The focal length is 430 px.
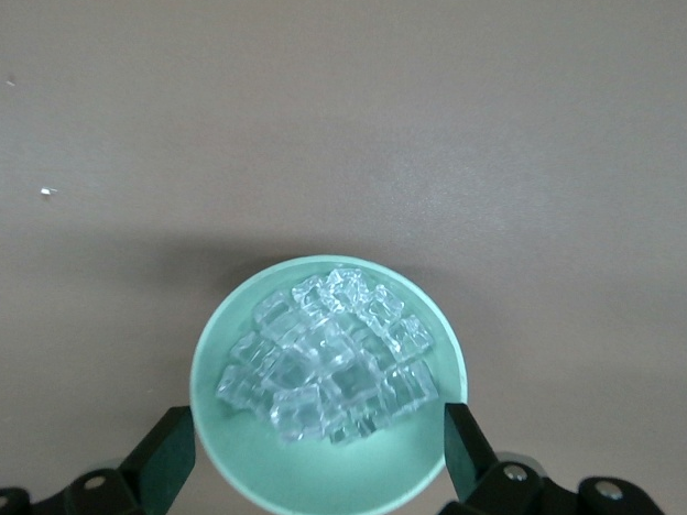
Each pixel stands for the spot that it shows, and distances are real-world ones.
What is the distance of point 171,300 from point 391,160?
0.158 metres

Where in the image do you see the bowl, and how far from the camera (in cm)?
[323, 484], 22.7 cm

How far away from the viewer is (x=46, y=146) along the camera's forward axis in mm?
256

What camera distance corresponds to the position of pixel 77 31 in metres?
0.250

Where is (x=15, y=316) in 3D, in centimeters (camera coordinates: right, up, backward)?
(-20.4, -3.7, -26.4)

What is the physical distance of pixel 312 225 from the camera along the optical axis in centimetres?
25.4

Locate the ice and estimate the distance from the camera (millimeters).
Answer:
[328,361], 232 millimeters

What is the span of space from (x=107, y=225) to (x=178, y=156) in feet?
0.199

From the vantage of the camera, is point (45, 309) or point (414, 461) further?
point (45, 309)

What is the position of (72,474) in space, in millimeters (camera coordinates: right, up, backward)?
(-173, -139, -270)

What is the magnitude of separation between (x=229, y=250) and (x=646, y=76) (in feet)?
0.862

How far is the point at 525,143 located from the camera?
0.246m

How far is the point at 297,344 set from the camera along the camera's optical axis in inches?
9.05

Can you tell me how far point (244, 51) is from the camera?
0.248 metres

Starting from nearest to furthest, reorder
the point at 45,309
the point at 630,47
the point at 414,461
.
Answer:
the point at 414,461 < the point at 630,47 < the point at 45,309

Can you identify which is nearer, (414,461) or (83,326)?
(414,461)

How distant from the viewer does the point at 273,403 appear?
0.769 feet

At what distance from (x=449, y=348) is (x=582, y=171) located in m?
0.136

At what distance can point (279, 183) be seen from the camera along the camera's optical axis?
0.829 ft
